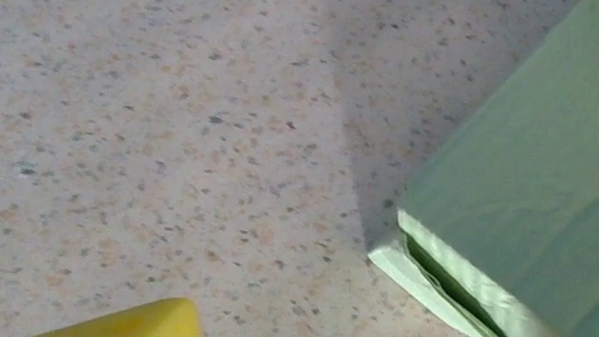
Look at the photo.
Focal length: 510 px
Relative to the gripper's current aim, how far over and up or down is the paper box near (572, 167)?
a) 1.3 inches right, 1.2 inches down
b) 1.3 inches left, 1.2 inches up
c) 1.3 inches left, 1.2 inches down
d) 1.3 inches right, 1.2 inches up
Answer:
d)
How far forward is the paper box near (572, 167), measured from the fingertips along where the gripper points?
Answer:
0.2 inches
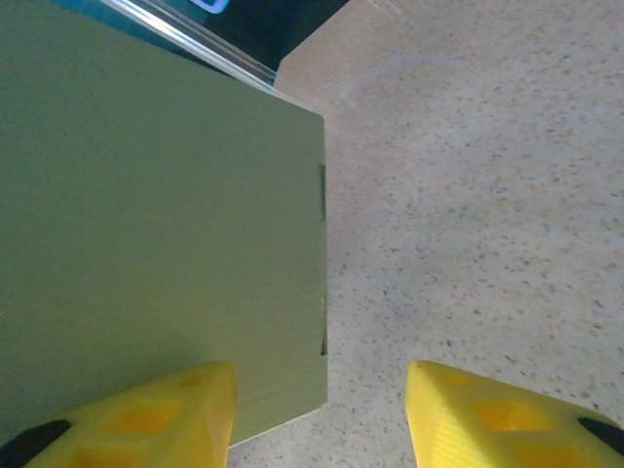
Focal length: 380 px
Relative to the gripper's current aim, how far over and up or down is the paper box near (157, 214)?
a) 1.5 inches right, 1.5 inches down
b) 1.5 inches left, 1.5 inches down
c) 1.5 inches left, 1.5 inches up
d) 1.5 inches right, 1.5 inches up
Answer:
c)
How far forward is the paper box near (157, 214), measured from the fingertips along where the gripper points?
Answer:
0.5 inches
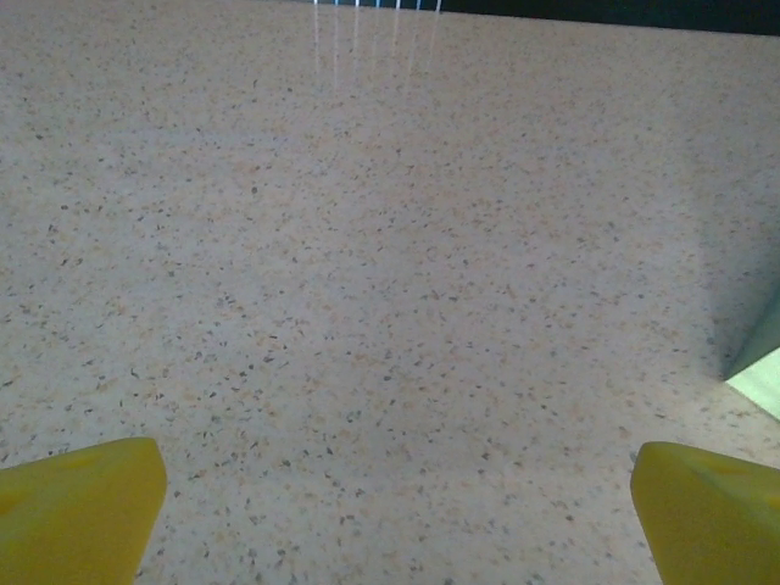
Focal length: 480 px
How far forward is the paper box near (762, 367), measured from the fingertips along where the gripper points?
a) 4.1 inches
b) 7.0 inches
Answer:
a)
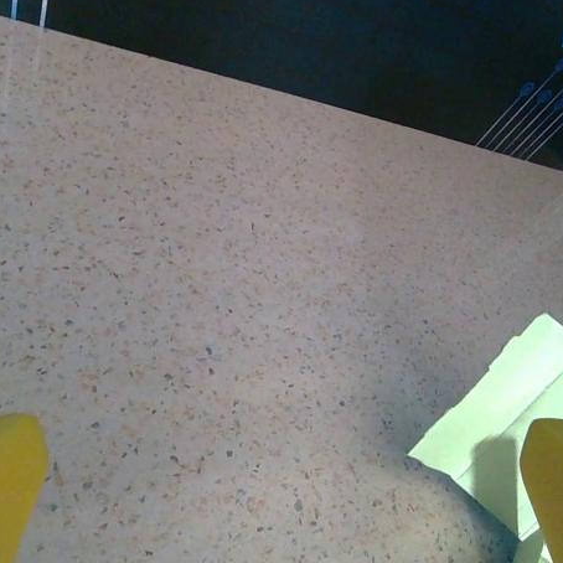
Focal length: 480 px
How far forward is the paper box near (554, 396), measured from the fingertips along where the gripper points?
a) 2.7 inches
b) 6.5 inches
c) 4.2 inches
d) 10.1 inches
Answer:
c)
